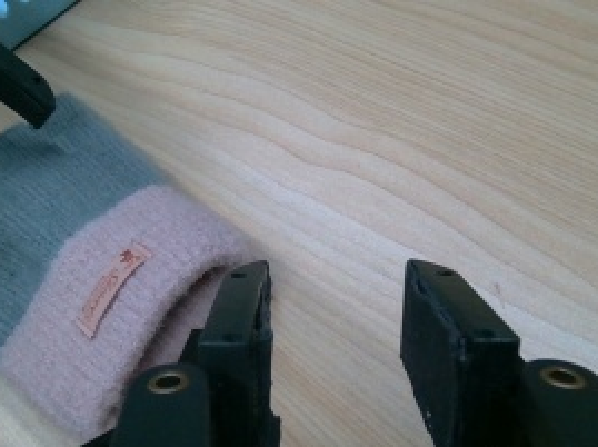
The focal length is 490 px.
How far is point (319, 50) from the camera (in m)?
0.243
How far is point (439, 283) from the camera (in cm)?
8.9
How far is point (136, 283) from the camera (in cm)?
14.8
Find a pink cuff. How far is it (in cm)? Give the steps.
Position in the image: (74, 370)
Edges: (42, 408), (192, 203)
Apparent size = sqrt((192 - 42)^2 + (408 - 203)^2) = 254 px
Real size: about 8.3 cm
Depth = focal length * real size / apparent size = 490 * 8.3 / 254 = 16.0 cm
